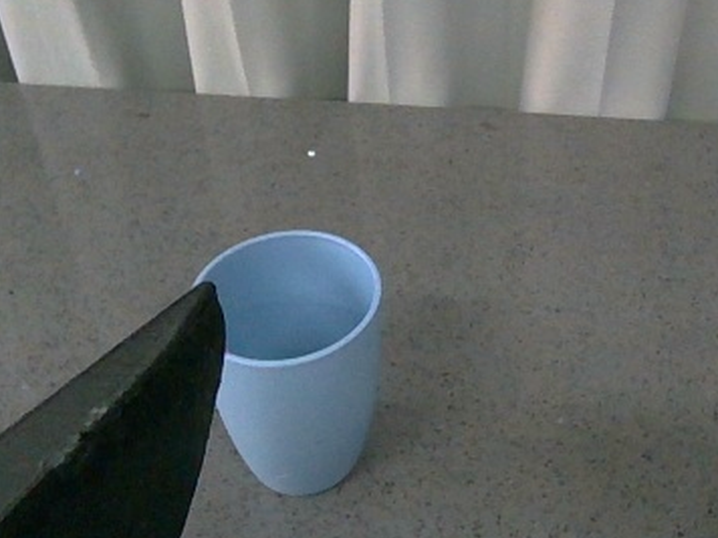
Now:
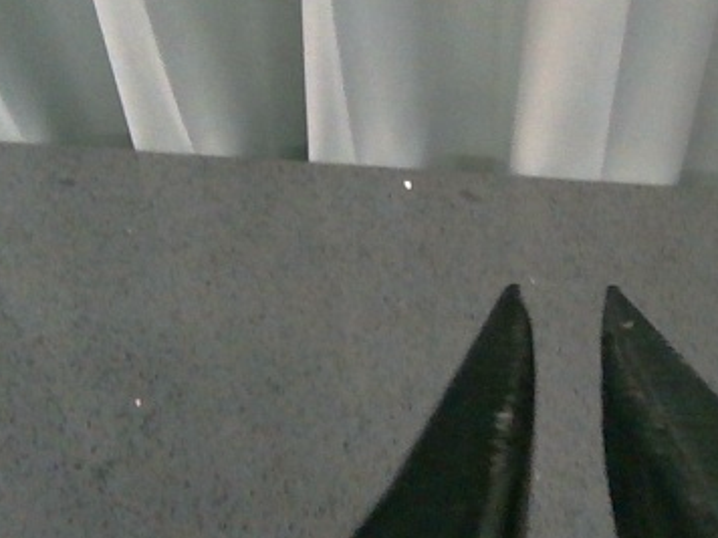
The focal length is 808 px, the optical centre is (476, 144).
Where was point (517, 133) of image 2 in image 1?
[527, 73]
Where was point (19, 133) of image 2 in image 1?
[96, 76]
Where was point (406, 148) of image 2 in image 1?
[433, 86]
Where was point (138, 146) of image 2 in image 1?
[200, 89]
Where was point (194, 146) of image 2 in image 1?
[250, 87]
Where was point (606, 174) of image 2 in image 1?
[603, 109]
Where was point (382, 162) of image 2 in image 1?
[412, 101]
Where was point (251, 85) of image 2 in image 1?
[300, 35]
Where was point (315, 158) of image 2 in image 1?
[354, 98]
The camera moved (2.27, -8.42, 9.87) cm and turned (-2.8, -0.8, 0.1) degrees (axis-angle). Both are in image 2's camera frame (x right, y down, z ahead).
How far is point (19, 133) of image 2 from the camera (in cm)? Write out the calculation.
Same point in image 1: (96, 76)
Lens distortion: small
Without the rotation = (96, 76) rotated by (2.8, 0.8, -0.1) degrees = (108, 37)
Disparity in y = 37 − 133 = -96 px
Pixels from centre = 37 − 144 = -107 px
Depth = (focal length × move down − pixels from centre × move ahead) / disparity = (808 × (-8.42) − (-107) × 9.87) / (-96) = (-6803.36 − (-1056.09)) / (-96) = -5747.27 / (-96) = 59.9 cm
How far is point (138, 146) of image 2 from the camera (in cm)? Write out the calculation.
Same point in image 1: (200, 89)
Lens distortion: small
Without the rotation = (200, 89) rotated by (2.8, 0.8, -0.1) degrees = (211, 50)
Disparity in y = 50 − 146 = -96 px
Pixels from centre = 50 − 144 = -94 px
Depth = (focal length × move down − pixels from centre × move ahead) / disparity = (808 × (-8.42) − (-94) × 9.87) / (-96) = (-6803.36 − (-927.78)) / (-96) = -5875.58 / (-96) = 61.2 cm
